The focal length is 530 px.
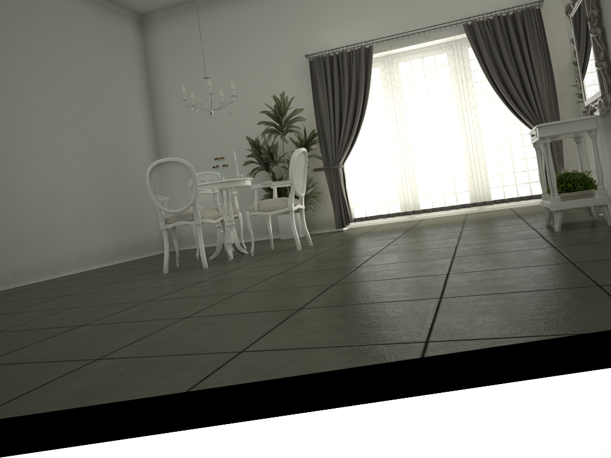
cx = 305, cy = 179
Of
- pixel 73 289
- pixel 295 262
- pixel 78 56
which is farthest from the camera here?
pixel 78 56

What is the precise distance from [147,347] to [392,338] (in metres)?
0.96

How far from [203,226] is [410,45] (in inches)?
169

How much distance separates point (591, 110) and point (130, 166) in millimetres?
6335

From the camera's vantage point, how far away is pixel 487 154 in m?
7.15

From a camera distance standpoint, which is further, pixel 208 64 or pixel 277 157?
pixel 208 64

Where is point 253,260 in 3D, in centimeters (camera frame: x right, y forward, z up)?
(-49, 502, -77)

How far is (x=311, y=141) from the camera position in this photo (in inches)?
297

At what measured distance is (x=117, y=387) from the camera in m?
1.56

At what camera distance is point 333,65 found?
7.66 meters

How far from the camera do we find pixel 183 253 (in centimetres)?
774

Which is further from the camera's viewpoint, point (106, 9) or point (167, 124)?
point (167, 124)

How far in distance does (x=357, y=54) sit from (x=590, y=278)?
592 centimetres

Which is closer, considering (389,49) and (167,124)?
(389,49)

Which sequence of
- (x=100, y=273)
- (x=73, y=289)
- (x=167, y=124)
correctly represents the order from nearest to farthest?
1. (x=73, y=289)
2. (x=100, y=273)
3. (x=167, y=124)

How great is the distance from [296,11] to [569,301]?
23.1ft

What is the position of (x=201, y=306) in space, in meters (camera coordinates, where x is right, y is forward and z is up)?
(-0.55, 2.80, -0.68)

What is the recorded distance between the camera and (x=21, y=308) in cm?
384

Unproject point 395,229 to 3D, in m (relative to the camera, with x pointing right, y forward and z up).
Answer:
(1.11, 6.49, -0.62)

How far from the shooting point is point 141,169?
837 cm

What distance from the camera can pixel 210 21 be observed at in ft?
28.1

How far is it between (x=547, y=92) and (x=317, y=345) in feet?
20.4

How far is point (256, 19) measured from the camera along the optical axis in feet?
27.3
